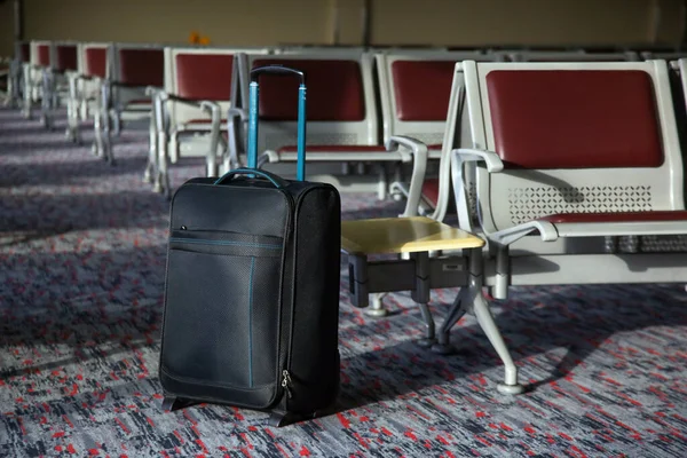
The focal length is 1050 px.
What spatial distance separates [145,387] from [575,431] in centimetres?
114

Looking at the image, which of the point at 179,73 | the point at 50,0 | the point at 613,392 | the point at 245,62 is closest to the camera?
the point at 613,392

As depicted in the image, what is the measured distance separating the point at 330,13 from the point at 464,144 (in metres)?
17.1

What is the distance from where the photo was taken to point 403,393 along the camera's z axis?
111 inches

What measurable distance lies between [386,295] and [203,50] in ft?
9.78

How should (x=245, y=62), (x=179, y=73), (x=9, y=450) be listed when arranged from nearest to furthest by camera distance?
1. (x=9, y=450)
2. (x=245, y=62)
3. (x=179, y=73)

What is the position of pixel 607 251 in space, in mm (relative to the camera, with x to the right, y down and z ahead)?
(792, 67, 3152)

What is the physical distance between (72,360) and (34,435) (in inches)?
25.2

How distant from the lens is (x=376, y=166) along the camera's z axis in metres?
5.11

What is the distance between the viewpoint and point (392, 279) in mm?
2846

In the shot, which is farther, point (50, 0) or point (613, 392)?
point (50, 0)

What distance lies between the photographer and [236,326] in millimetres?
2471

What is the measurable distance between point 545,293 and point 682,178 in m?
0.98

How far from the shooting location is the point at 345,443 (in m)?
2.45

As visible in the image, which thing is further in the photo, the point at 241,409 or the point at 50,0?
the point at 50,0

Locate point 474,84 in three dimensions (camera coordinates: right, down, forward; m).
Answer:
(0.40, -0.44, 3.18)

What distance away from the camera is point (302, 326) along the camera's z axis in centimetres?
246

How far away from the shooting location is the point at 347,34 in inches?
787

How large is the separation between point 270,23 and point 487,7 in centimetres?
439

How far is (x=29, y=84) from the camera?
13359mm

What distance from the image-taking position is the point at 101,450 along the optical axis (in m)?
2.40

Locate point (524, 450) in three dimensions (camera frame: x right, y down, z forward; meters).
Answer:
(0.42, 0.51, 2.43)

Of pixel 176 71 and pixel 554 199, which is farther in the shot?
pixel 176 71
